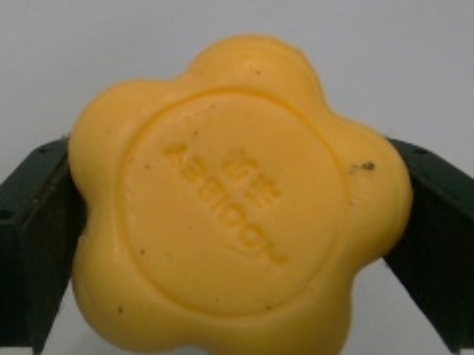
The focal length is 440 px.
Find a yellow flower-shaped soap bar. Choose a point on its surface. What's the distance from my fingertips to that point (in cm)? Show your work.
Where the fingertips would meet: pixel (217, 170), depth ≈ 11.4 cm
Yellow flower-shaped soap bar: pixel (247, 190), depth ≈ 7.1 cm
Forward = object depth - fingertip depth = 7.1 - 11.4 = -4.3 cm
Right of the fingertips ≈ 0.1 cm
Down from the fingertips ≈ 0.0 cm
Straight-line distance = √(forward² + right² + down²) = √((-4.3)² + 0.1² + 0.0²) = 4.3 cm
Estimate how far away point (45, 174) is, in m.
0.079
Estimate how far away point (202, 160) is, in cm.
7.2
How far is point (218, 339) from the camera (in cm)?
6.9
